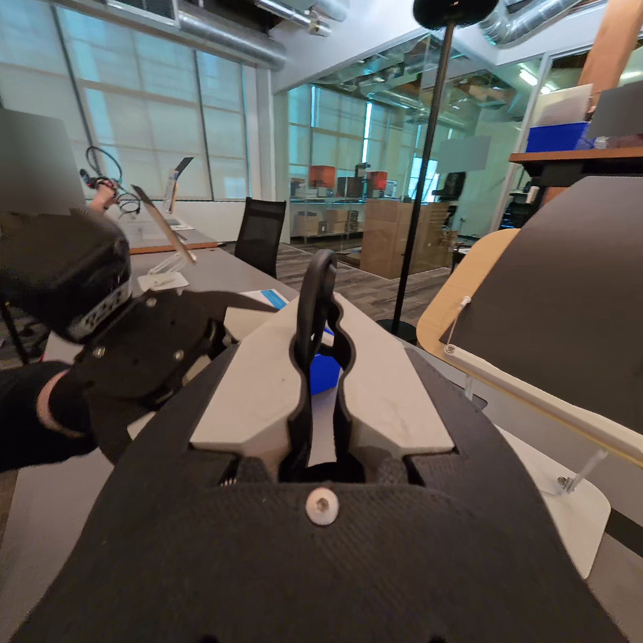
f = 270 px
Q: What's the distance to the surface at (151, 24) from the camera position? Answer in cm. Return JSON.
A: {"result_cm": 307.3}
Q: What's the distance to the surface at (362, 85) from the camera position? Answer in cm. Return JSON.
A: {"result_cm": 466.1}
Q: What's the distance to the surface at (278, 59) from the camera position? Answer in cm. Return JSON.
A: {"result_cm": 393.6}
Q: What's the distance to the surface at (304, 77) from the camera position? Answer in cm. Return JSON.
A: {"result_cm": 379.3}
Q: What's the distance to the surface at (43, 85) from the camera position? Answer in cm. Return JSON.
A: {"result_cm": 325.2}
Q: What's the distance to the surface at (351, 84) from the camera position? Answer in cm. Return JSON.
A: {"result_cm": 466.9}
